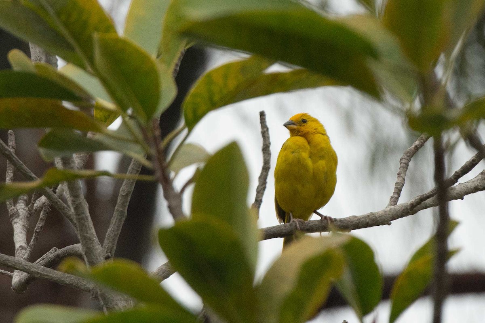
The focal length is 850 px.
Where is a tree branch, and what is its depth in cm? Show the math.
Pixel: (264, 162)
Opposite edges: (258, 215), (266, 114)
Span in pixels = √((266 - 258)² + (215 - 114)²) = 101 px
True span ≈ 8.8 cm
Depth = focal length × true span / span in pixels = 850 × 8.8 / 101 = 74.1 cm
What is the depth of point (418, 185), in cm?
95.5
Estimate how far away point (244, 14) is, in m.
0.43
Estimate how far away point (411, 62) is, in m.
0.43
